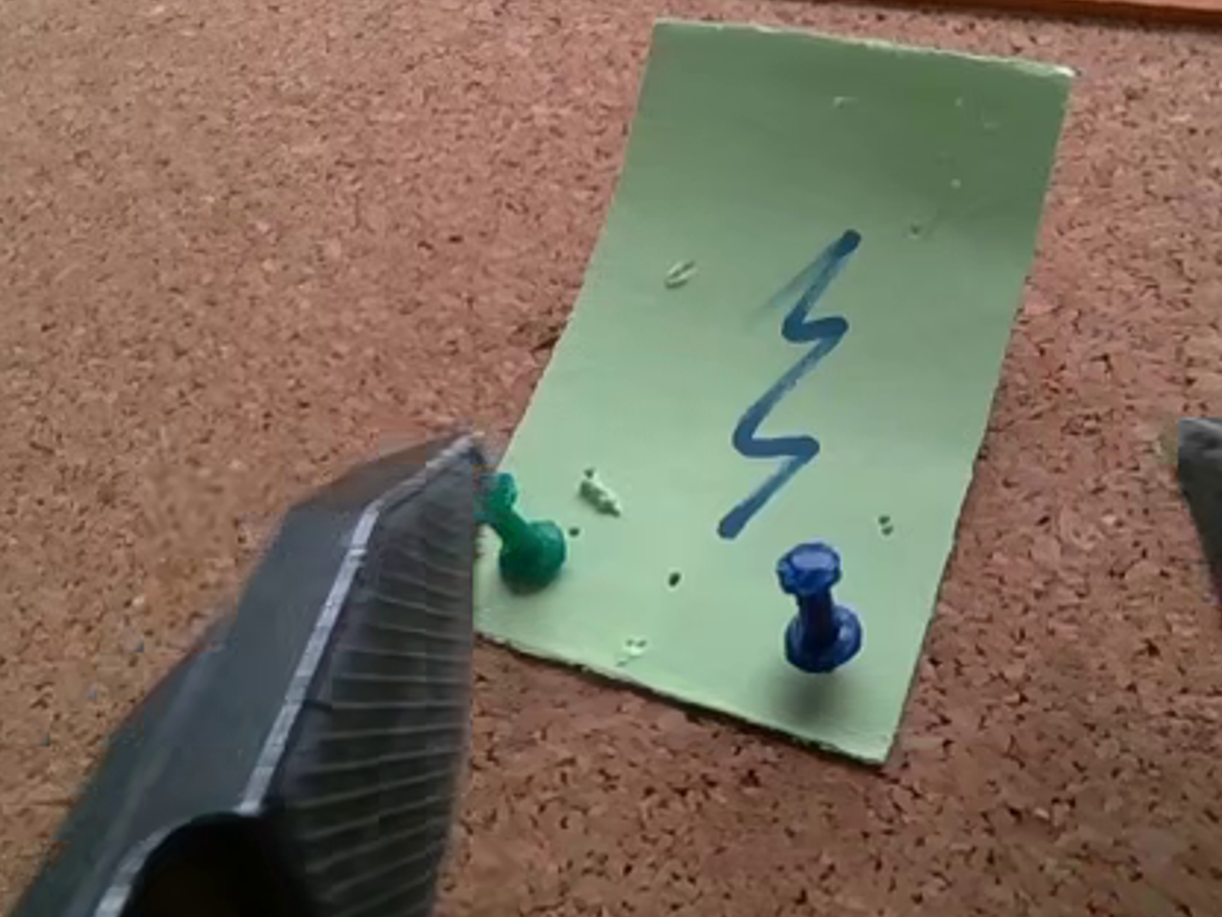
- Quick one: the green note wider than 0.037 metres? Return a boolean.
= True
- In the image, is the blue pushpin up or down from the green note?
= down
